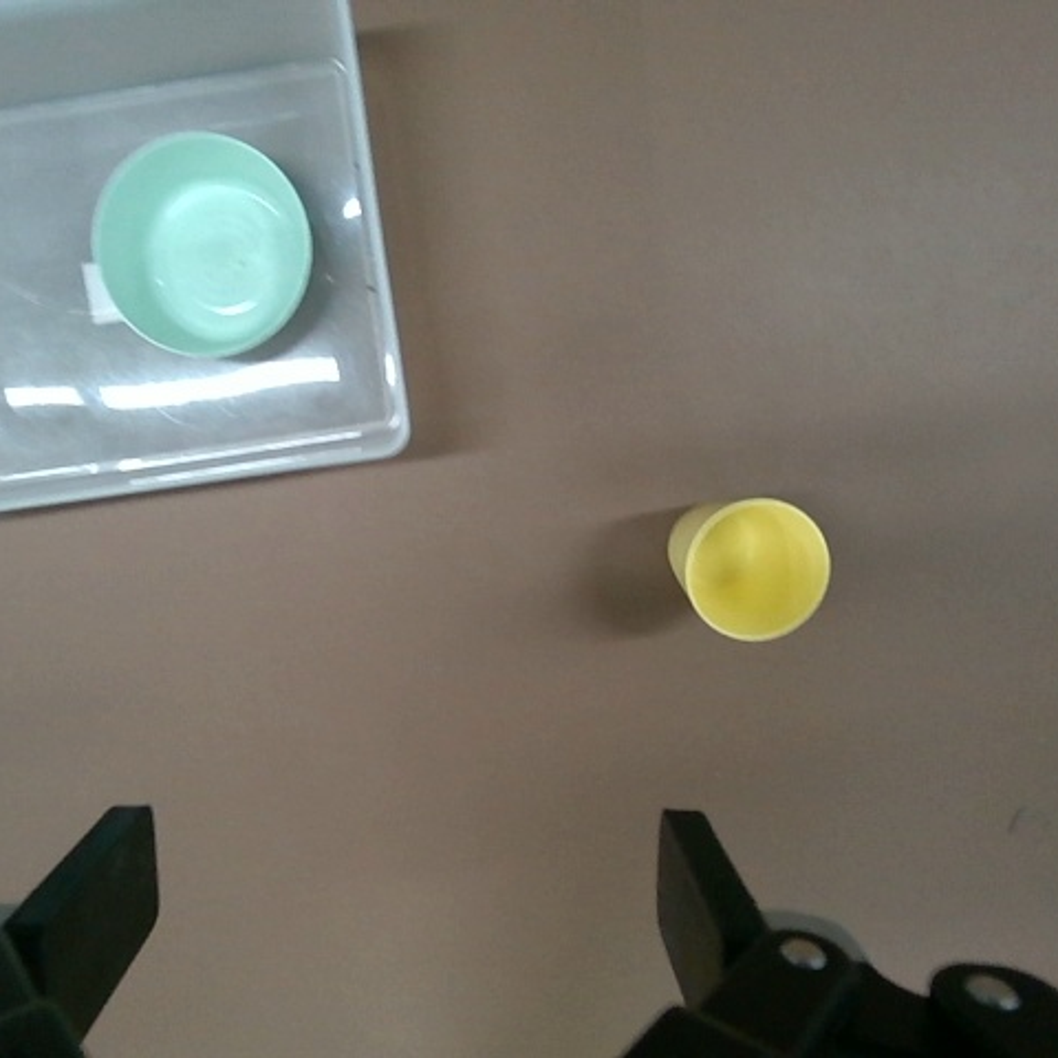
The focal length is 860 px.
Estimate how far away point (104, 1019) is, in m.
0.582
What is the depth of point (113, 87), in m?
0.490
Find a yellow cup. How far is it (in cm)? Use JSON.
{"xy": [750, 560], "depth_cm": 52.8}
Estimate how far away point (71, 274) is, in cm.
51.0
